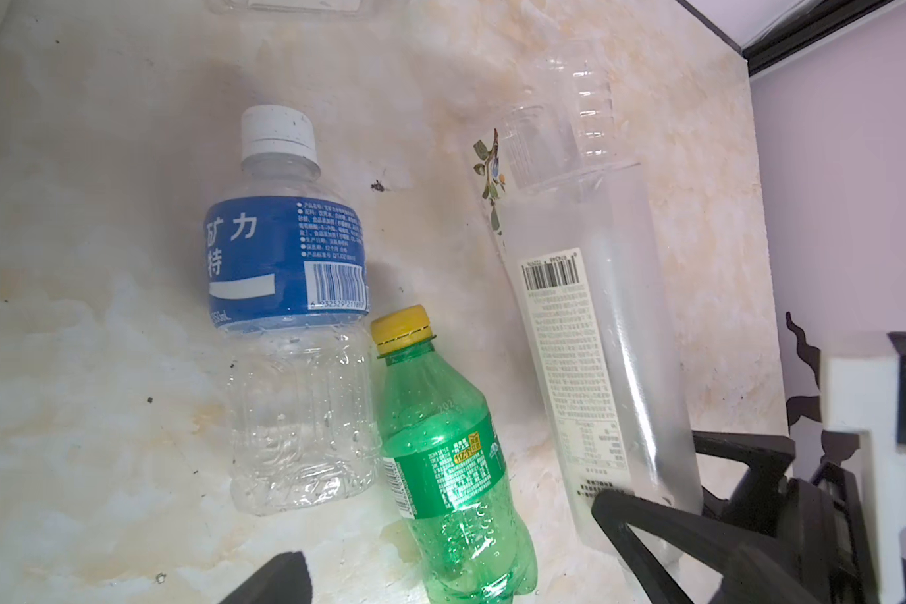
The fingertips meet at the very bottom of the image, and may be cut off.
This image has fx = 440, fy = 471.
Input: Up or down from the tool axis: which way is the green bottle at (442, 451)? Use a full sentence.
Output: In the gripper's own frame, the vertical direction toward the green bottle at (442, 451) is down.
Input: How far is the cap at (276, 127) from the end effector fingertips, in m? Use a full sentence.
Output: The cap at (276, 127) lies roughly 0.194 meters from the fingertips.
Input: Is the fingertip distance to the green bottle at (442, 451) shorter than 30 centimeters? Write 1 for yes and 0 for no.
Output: 1
